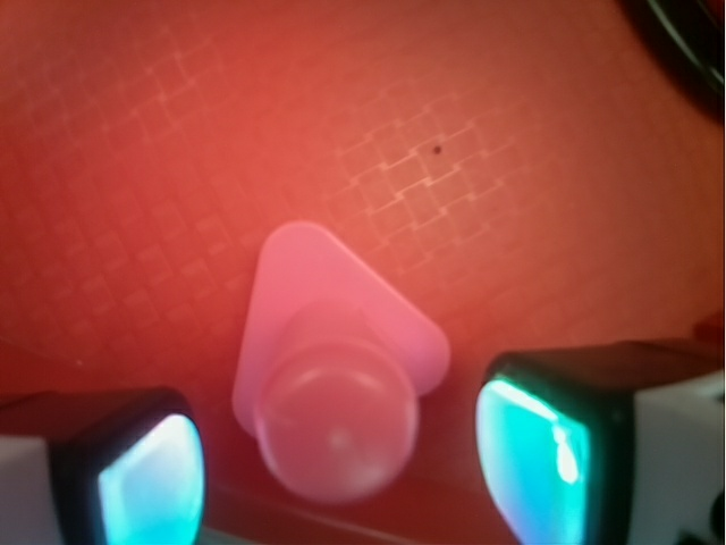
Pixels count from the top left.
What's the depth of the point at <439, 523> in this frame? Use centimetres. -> The depth is 8.4 centimetres.
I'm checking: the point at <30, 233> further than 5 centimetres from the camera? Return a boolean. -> True
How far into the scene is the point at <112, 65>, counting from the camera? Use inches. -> Somewhere near 3.5 inches.
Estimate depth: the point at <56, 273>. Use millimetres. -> I'd say 87 millimetres.
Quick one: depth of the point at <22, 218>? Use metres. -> About 0.087 metres.
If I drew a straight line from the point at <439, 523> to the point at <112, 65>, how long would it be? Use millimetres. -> About 137 millimetres, straight-line.
